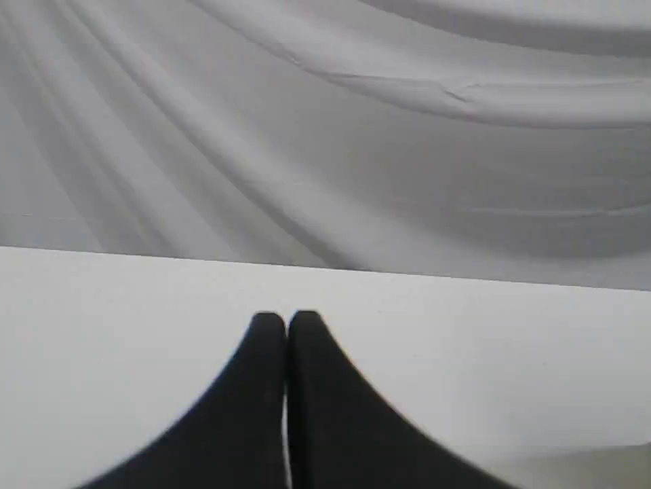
In the real scene, the spot at pixel (546,90) and the spot at pixel (468,48) are separated by 6 inches, point to point.
The scene depth at the spot at pixel (468,48) is 40 inches.
As the crow flies, the spot at pixel (621,324) to the spot at pixel (136,41) is 33 inches.
The spot at pixel (621,324) sits 25 inches from the camera.
